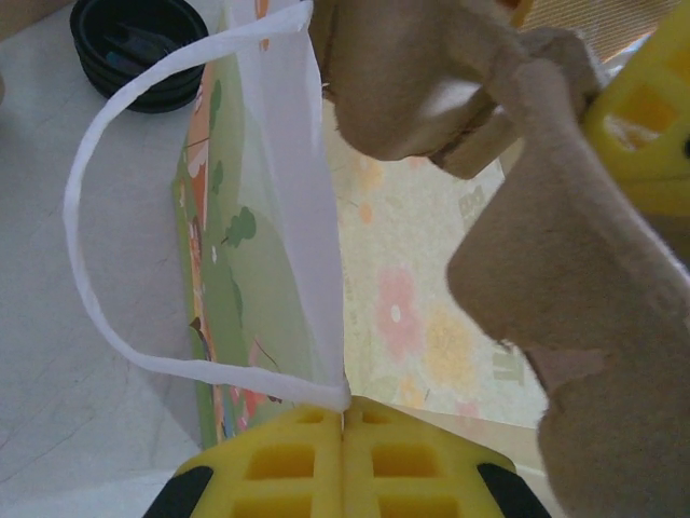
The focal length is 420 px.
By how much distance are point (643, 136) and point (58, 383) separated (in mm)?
323

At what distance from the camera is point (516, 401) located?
0.405 m

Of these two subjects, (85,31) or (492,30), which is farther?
(85,31)

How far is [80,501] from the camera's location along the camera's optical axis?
0.859 feet

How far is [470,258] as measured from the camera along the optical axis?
8.3cm

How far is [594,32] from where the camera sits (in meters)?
0.107

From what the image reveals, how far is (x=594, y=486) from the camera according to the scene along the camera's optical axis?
73mm

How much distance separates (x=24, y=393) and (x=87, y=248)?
0.099 m

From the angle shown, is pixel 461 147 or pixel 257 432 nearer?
pixel 257 432

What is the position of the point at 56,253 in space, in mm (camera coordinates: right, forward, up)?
(-193, 286, 5)

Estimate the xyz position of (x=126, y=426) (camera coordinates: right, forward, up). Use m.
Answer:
(-0.142, 0.281, -0.111)

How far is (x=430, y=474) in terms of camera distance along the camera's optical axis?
0.068m

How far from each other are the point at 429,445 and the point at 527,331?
2.7 centimetres

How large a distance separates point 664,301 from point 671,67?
0.150ft

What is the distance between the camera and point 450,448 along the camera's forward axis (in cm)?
6.7

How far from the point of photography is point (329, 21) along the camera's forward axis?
0.337 ft

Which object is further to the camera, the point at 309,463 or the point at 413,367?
the point at 413,367
